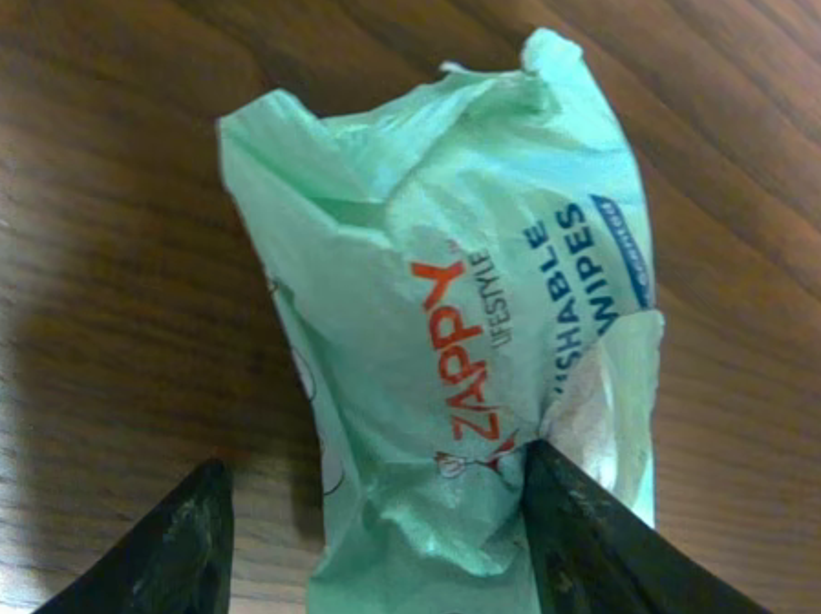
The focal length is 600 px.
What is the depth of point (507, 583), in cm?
9.3
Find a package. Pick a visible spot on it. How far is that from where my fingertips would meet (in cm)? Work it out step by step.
Where the fingertips would meet: at (361, 507), depth ~ 9.5 cm
Package: at (443, 209), depth ~ 8.9 cm
Ahead = object depth - fingertip depth = 8.9 - 9.5 = -0.6 cm
Right of the fingertips ~ 1.2 cm
Down from the fingertips ~ -4.7 cm
Distance = sqrt(ahead**2 + right**2 + down**2) = sqrt((-0.6)**2 + 1.2**2 + (-4.7)**2) = 4.9 cm
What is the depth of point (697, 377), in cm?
14.1
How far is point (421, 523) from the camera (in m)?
0.092
